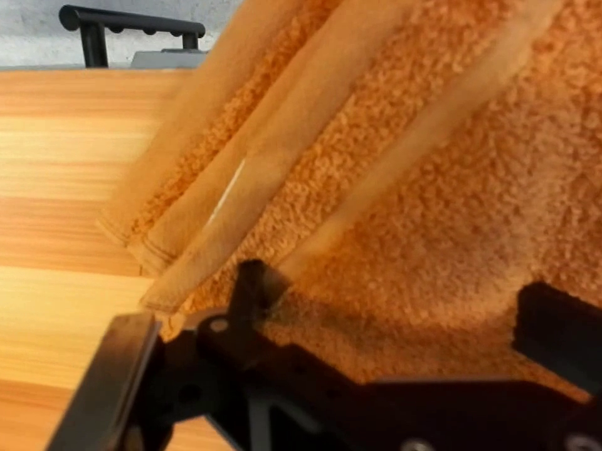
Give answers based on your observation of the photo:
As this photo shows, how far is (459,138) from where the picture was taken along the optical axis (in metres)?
0.129

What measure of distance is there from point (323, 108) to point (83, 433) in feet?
0.321

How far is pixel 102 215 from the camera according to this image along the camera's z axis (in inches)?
6.41

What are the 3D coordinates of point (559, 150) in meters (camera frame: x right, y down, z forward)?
(0.071, -0.021, 0.124)

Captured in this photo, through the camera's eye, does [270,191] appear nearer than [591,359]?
No

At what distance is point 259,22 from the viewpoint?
5.25 inches

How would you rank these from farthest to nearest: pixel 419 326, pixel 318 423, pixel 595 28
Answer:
pixel 419 326, pixel 595 28, pixel 318 423

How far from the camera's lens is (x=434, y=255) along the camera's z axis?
139 mm

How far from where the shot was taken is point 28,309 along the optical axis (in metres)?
0.198

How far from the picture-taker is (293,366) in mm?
90

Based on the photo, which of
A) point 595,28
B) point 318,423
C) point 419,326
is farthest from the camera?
point 419,326

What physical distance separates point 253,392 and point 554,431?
0.179 ft

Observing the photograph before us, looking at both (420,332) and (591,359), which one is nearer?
(591,359)

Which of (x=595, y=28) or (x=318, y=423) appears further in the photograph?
(x=595, y=28)

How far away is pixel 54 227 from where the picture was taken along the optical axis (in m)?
0.180

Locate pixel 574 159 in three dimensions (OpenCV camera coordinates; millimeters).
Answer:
(75, -18, 124)

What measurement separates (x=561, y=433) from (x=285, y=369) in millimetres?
48

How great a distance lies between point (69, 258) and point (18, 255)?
2.3cm

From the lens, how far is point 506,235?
13.3cm

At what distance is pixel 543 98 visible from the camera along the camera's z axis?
12.1 centimetres

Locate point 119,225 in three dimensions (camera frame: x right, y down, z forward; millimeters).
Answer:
(-63, 0, 161)

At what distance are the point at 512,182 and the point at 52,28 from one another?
0.853 meters

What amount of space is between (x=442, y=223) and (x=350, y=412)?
0.075m
